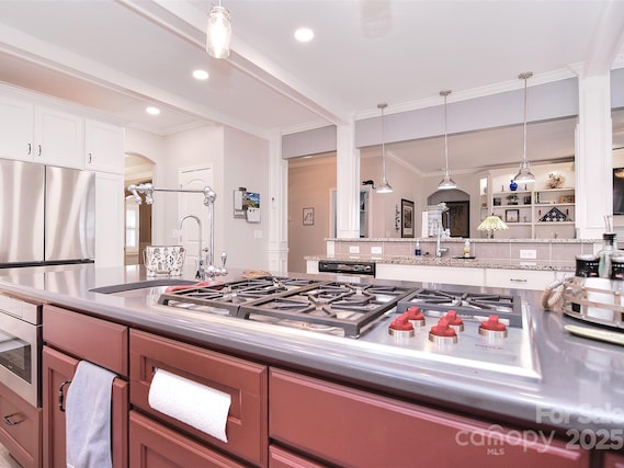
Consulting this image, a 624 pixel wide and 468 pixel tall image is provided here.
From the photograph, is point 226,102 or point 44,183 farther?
point 226,102

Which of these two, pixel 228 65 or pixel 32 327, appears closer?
pixel 32 327

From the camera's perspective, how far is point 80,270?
1.94 metres

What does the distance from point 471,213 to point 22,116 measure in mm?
8028

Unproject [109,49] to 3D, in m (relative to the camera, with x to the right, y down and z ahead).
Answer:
(-1.71, -1.55, 2.83)

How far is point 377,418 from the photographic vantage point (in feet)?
1.90

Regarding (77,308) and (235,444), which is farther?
(77,308)

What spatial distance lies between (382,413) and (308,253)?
6525 mm

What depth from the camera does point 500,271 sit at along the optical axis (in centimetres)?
281

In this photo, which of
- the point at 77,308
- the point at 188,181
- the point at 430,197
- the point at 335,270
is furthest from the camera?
the point at 430,197

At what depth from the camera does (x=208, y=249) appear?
1650 millimetres

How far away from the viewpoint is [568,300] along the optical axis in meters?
0.86

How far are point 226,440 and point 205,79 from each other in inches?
137

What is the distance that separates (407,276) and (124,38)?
3.10 m

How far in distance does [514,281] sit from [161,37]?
3.37 m

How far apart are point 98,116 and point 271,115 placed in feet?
6.56

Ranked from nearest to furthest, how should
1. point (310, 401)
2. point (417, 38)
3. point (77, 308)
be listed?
point (310, 401)
point (77, 308)
point (417, 38)

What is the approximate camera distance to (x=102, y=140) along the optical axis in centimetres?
366

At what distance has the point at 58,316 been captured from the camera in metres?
1.20

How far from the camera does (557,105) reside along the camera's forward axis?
10.9 ft

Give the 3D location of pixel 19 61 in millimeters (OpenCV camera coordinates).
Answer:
(-2554, -1500, 2903)

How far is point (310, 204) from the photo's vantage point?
7.10 metres

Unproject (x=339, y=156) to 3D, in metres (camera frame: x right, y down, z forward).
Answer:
(0.34, -0.99, 4.42)
